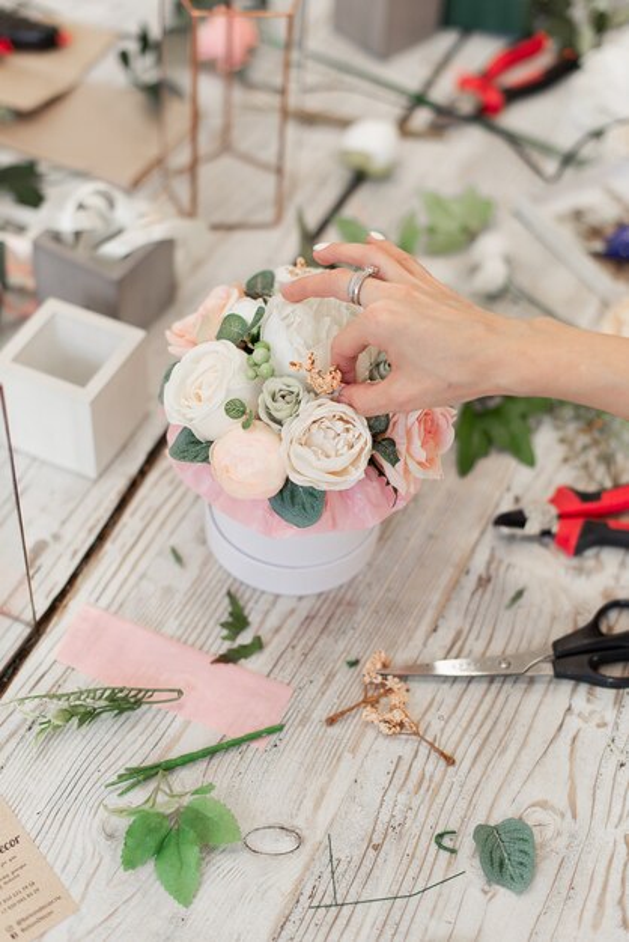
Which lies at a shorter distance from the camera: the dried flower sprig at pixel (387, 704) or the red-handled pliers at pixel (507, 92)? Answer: the dried flower sprig
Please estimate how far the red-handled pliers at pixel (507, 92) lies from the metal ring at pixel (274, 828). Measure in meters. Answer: about 0.825 meters
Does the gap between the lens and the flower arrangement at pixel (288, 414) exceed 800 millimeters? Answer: yes
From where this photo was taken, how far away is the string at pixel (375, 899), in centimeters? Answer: about 101.8 centimeters
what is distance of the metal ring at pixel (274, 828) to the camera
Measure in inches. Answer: about 40.9 inches
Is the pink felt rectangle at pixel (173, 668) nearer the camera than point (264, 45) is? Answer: yes
